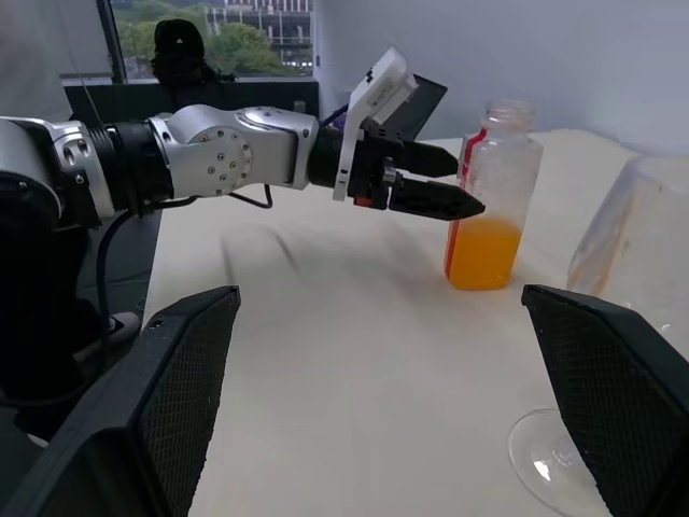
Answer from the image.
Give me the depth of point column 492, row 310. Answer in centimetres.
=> 34.3 cm
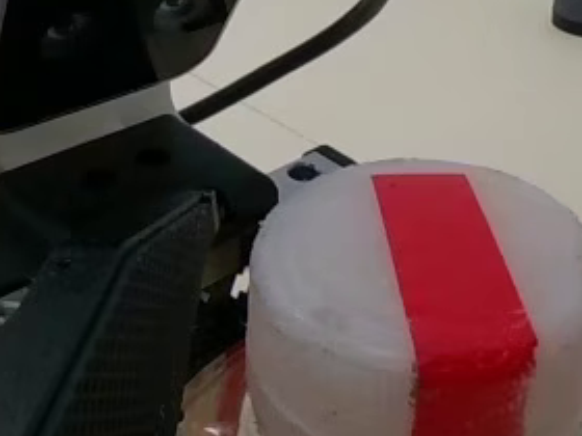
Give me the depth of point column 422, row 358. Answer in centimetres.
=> 8.5 cm
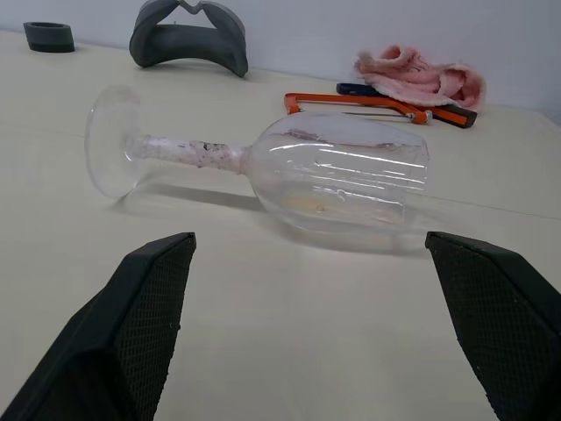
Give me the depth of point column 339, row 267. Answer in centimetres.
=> 19.0 cm
